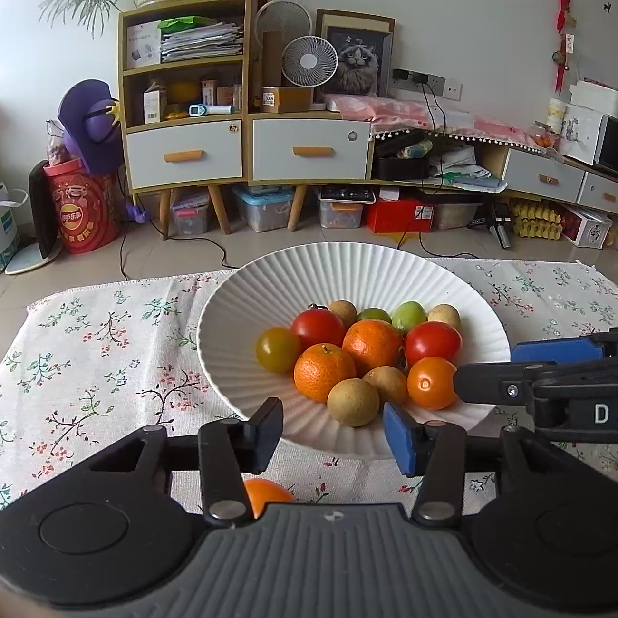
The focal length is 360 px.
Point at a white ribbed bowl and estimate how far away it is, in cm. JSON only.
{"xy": [273, 288], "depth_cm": 27.5}
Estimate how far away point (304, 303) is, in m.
0.279
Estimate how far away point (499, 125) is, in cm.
106.6
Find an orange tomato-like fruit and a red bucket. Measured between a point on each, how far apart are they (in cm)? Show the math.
Orange tomato-like fruit: at (323, 365), depth ≈ 19.5 cm
Red bucket: at (83, 198), depth ≈ 90.4 cm
Difference across the image ≈ 93.4 cm
Depth difference = 90.4 - 19.5 = 70.9 cm
Straight-line distance = √(difference across the image² + depth difference²) = √(93.4² + 70.9²) = 117.3 cm
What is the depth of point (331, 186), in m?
1.118
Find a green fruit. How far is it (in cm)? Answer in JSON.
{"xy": [408, 314], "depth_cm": 24.6}
